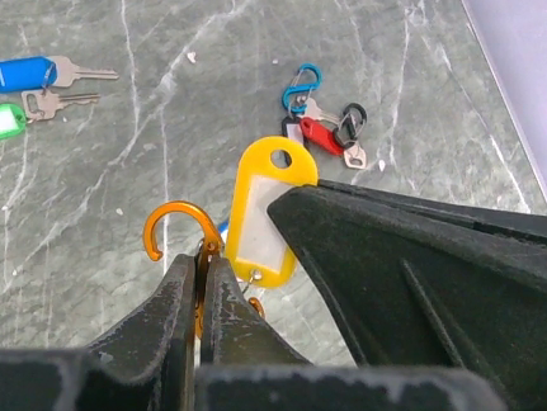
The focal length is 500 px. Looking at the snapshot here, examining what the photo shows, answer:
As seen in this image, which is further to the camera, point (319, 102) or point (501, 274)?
point (319, 102)

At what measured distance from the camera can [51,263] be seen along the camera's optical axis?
0.313m

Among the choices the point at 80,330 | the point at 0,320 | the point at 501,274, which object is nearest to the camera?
the point at 501,274

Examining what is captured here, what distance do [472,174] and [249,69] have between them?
25.4 cm

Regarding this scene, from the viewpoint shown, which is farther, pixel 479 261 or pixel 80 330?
pixel 80 330

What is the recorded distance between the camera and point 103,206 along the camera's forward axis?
33.7cm

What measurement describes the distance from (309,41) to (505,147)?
9.82 inches

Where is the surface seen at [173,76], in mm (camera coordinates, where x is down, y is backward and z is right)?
(-101, -384, -79)

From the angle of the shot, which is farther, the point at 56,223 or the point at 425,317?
the point at 56,223

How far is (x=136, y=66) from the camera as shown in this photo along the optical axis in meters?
0.371

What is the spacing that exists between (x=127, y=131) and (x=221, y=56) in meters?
0.107

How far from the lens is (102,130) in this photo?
1.143 feet

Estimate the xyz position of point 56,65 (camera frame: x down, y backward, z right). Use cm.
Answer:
(-10.0, -34.1, -15.4)

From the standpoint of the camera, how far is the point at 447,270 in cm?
11.8

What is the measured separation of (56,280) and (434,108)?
0.390 meters

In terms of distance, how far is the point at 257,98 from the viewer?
1.365 feet

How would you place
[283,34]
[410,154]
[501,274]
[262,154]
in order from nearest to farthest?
[501,274] < [262,154] < [283,34] < [410,154]

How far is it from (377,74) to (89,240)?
1.024 ft

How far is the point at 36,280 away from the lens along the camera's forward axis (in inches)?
12.06

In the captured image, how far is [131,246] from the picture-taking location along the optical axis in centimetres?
34.0

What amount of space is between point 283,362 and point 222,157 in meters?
0.323

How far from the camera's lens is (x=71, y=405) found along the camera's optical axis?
0.119ft

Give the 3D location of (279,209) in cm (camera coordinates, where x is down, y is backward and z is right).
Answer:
(0.1, -13.5, 0.1)
